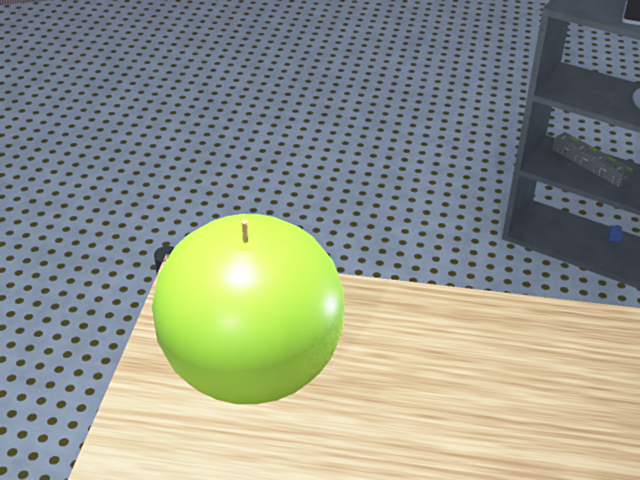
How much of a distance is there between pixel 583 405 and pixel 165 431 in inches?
7.08

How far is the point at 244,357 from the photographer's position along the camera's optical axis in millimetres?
355

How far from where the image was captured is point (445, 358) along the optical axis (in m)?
0.42

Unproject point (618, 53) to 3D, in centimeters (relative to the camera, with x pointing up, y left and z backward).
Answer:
(65.7, -105.2, -325.7)

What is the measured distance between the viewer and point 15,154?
2760mm

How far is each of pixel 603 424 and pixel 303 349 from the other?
0.14 m

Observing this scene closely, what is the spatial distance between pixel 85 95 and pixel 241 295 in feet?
9.21

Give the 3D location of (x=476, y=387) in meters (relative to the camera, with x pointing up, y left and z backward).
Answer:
(-0.065, -0.069, -0.408)

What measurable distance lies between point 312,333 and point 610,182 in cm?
206.3

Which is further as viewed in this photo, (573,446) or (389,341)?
(389,341)

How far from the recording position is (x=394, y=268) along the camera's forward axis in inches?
94.08

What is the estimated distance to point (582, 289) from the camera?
2.34 m

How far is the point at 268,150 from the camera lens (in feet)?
9.14

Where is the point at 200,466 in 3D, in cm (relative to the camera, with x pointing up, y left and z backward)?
(-9.2, 4.8, -37.5)

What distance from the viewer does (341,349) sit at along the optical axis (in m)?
0.42

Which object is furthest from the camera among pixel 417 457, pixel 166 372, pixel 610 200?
pixel 610 200

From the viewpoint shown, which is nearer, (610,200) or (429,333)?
(429,333)

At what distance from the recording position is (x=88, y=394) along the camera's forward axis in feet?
6.77

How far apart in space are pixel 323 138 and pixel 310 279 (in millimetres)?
2496

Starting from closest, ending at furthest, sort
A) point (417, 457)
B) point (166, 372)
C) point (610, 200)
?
1. point (417, 457)
2. point (166, 372)
3. point (610, 200)

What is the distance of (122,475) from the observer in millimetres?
371

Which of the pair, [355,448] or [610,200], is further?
[610,200]

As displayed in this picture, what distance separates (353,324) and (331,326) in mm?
66
